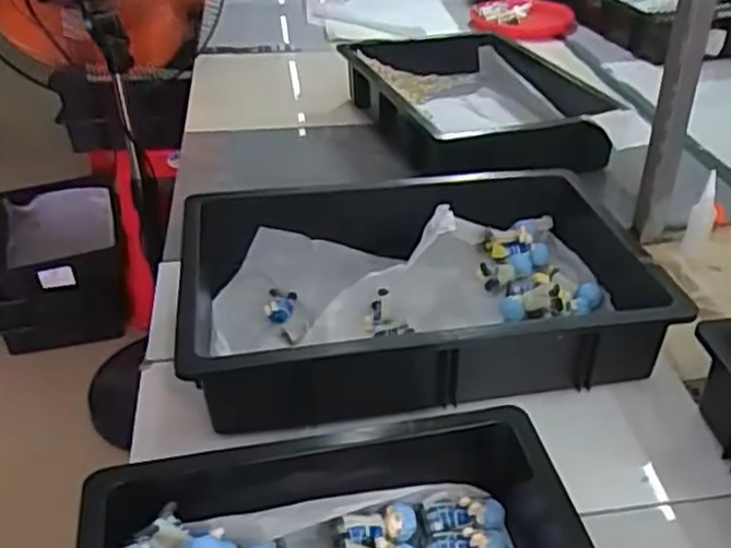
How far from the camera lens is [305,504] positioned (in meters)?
0.55

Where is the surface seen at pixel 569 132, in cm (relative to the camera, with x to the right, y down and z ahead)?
(29.0, -19.8, 106.0)

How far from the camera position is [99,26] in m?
1.37

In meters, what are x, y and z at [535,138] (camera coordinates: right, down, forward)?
(0.241, -0.190, 1.058)

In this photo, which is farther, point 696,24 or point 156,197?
point 156,197

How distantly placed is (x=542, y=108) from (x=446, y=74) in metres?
0.22

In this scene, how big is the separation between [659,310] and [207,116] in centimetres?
117.4

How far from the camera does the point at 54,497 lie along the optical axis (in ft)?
5.72

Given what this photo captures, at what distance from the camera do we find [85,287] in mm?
1889

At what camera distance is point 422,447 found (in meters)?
0.57

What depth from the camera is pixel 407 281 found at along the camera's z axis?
812 mm

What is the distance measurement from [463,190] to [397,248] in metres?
0.10

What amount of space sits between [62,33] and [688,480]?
1295 mm

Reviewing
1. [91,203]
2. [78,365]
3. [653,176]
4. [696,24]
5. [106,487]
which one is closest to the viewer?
[106,487]

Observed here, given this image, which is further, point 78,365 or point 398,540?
point 78,365

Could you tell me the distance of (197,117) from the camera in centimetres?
160.0

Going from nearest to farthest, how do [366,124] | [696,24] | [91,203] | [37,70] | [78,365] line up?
[696,24], [366,124], [37,70], [78,365], [91,203]

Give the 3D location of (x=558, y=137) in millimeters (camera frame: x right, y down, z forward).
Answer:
(275, -193, 1064)

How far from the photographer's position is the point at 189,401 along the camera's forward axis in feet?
2.35

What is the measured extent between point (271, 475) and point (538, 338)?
24.4 centimetres

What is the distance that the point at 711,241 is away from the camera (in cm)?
94.4

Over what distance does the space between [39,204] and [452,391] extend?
1.82 m

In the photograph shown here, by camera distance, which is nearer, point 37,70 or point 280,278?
point 280,278
